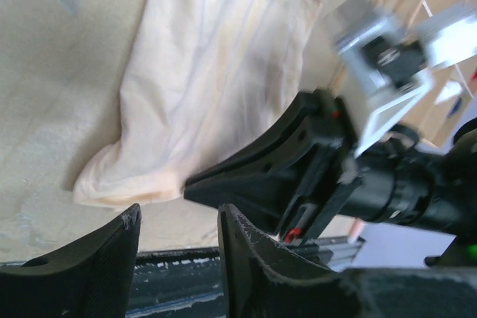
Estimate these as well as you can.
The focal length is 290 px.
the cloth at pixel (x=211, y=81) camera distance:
23 cm.
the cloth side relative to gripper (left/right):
Right.
